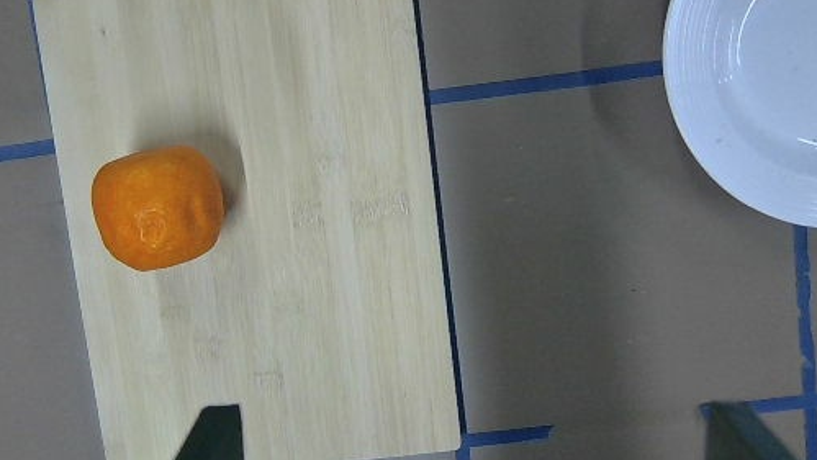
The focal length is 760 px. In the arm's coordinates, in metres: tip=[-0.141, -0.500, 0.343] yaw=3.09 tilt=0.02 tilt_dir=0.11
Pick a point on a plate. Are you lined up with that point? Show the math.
Plate: at (794, 43)
Going straight down, the gripper lands at: (436, 183)
Error right in the image ≈ 0.230 m
Error up in the image ≈ 0.090 m
Image right, in the arm's axes = (cos(yaw), sin(yaw)) = (cos(3.09), sin(3.09)) = (-0.999, 0.052)
Image up, in the arm's axes = (-sin(yaw), cos(yaw)) = (-0.052, -0.999)
Move = error right · image right + error up · image up = 0.230 · (-0.999, 0.052) + 0.090 · (-0.052, -0.999) = (-0.234, -0.078) m
Goal = tip + move = (-0.141, -0.500) + (-0.234, -0.078) = (-0.375, -0.578) m
Length of the move = √((-0.234)² + (-0.078)²) = 0.247 m
Lined up (within 0.02 m)? 0.247 ≥ 0.02, so no
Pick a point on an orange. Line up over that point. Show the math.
Orange: at (159, 207)
Going straight down, the gripper lands at: (436, 183)
Error right in the image ≈ -0.159 m
Error up in the image ≈ -0.002 m
Image right, in the arm's axes = (cos(yaw), sin(yaw)) = (cos(3.09), sin(3.09)) = (-0.999, 0.052)
Image up, in the arm's axes = (-sin(yaw), cos(yaw)) = (-0.052, -0.999)
Move = error right · image right + error up · image up = -0.159 · (-0.999, 0.052) + (-0.002) · (-0.052, -0.999) = (0.159, -0.006) m
Goal = tip + move = (-0.141, -0.500) + (0.159, -0.006) = (0.018, -0.506) m
Length of the move = √(0.159² + (-0.006)²) = 0.159 m
Already lined up (within 0.02 m)? 0.159 ≥ 0.02, so no
